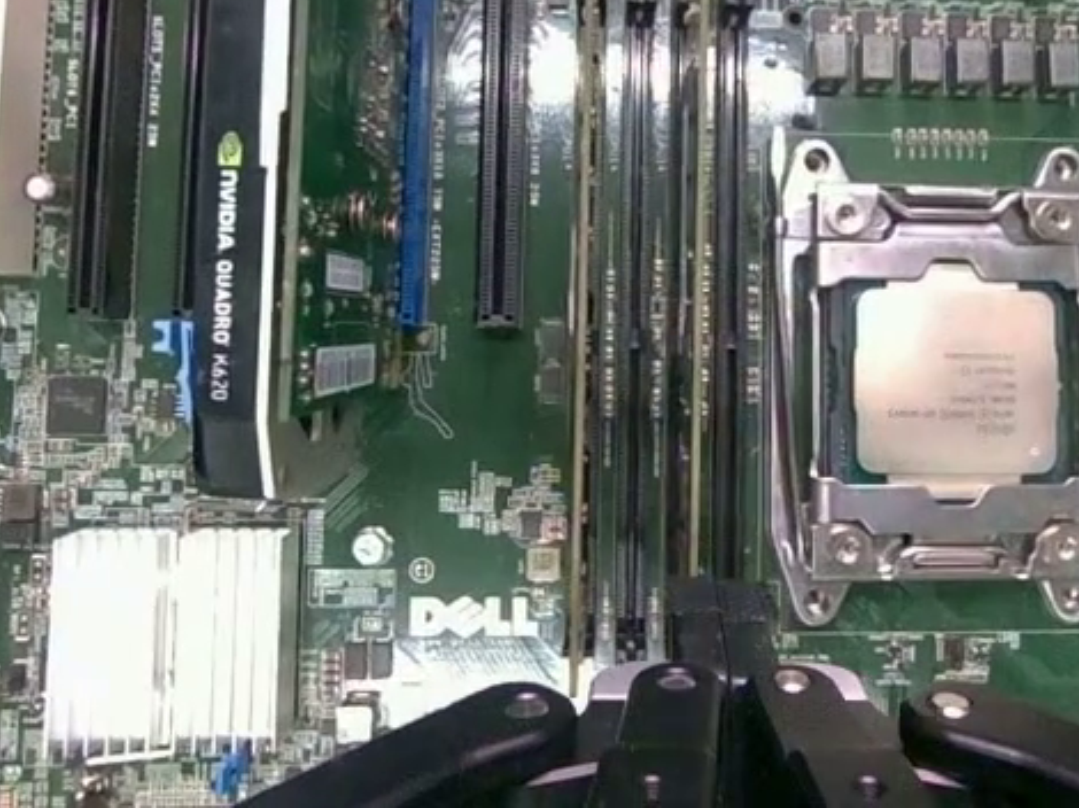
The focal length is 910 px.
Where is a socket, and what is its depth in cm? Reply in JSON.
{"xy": [953, 373], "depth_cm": 19.0}
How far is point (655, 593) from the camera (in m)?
0.188
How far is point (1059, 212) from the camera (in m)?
0.196
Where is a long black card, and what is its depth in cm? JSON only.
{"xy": [237, 283], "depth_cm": 12.2}
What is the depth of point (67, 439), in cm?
18.6
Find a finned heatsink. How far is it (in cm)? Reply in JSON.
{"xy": [168, 627], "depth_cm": 17.4}
